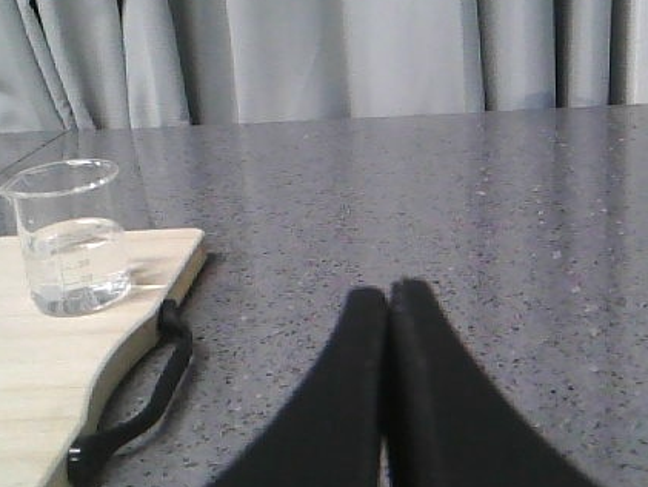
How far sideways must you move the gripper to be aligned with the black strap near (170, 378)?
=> 9 cm left to line up with the black strap near (170, 378).
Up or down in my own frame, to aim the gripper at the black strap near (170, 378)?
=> In the gripper's own frame, the vertical direction toward the black strap near (170, 378) is down.
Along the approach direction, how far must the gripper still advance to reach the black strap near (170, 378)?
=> Something like 16 cm.
